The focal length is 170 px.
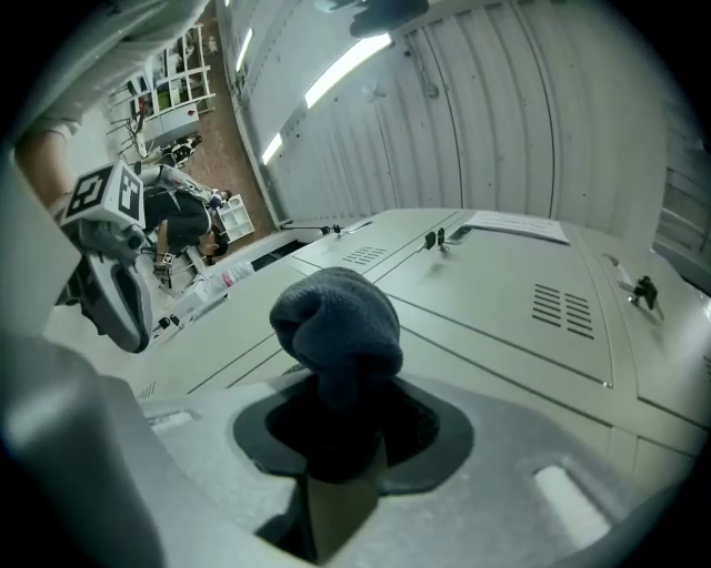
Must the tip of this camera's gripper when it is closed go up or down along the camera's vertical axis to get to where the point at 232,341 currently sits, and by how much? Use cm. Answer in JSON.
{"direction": "down", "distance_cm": 2.3}

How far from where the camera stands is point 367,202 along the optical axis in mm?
2197

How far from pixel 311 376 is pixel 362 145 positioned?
2.352 m

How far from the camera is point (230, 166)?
3.450 meters

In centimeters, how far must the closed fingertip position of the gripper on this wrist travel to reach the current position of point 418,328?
7.3

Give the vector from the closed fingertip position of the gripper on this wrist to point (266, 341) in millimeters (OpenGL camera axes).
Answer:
(-98, -13, -70)

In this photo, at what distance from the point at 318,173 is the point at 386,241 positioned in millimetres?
3009

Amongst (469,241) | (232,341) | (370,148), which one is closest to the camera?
(232,341)

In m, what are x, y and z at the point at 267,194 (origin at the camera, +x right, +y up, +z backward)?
(-2.547, 2.571, -4.135)

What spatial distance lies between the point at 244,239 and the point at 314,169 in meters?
3.114

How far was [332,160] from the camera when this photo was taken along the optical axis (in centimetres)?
218.1

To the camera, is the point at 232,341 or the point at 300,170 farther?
the point at 300,170

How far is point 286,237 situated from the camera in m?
4.139

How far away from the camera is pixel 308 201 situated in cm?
338.0

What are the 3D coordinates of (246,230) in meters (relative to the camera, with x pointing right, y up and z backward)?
(-3.167, 1.564, -4.198)

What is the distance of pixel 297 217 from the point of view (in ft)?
14.295

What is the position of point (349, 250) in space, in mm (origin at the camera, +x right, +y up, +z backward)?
(-15, 73, -352)

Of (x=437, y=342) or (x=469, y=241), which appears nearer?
(x=437, y=342)

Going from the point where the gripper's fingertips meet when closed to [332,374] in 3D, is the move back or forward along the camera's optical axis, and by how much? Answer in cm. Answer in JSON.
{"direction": "back", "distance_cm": 3.1}

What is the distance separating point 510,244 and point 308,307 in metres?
0.317

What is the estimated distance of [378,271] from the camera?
0.246 m

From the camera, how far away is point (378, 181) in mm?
1857

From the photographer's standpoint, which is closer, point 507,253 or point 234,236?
point 507,253

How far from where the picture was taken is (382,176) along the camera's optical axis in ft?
5.817

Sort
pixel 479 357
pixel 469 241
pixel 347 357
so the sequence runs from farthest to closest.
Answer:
pixel 469 241 → pixel 479 357 → pixel 347 357

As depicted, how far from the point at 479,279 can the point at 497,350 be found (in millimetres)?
98

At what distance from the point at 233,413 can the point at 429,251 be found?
29.0 cm
